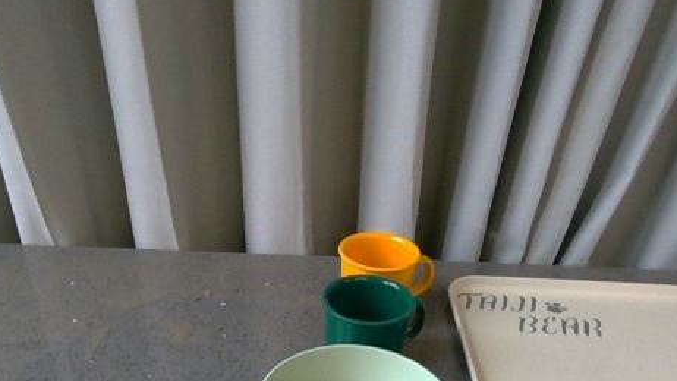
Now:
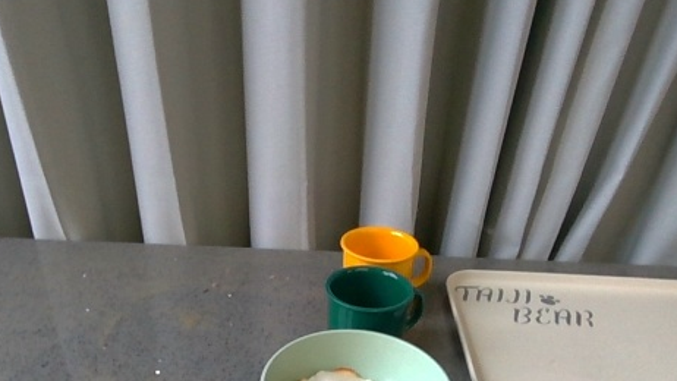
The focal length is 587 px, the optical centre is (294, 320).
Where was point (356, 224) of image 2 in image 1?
[355, 229]
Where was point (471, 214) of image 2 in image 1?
[473, 218]
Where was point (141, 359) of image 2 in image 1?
[130, 374]
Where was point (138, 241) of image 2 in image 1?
[129, 246]
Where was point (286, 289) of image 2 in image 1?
[282, 297]
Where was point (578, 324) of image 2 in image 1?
[586, 334]
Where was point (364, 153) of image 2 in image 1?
[362, 154]
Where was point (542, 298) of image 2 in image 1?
[549, 305]
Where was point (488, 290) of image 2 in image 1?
[492, 298]
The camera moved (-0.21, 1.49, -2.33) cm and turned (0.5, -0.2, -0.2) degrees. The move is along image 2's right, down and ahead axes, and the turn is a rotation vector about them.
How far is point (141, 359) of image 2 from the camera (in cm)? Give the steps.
Same point in image 1: (130, 374)
Lens distortion: small
With the camera's turn undone = (130, 374) rotated by (-0.5, 0.2, 0.2) degrees = (132, 379)
Parallax in y = 379 - 359 = 20 px
Pixels from centre = 379 - 320 = 59 px
Depth = (focal length * move down - pixels from centre * move ahead) / parallax = (587 * 1.49 - 59 * (-2.33)) / 20 = (874.63 - (-137.47)) / 20 = 1012.1 / 20 = 50.6 cm
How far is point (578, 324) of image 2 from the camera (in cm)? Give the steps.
Same point in image 1: (586, 334)
Lens distortion: small
With the camera's turn undone = (586, 334) rotated by (-0.5, 0.2, 0.2) degrees = (589, 340)
Parallax in y = 340 - 324 = 16 px
Pixels from centre = 340 - 320 = 20 px
Depth = (focal length * move down - pixels from centre * move ahead) / parallax = (587 * 1.49 - 20 * (-2.33)) / 16 = (874.63 - (-46.6)) / 16 = 921.23 / 16 = 57.6 cm
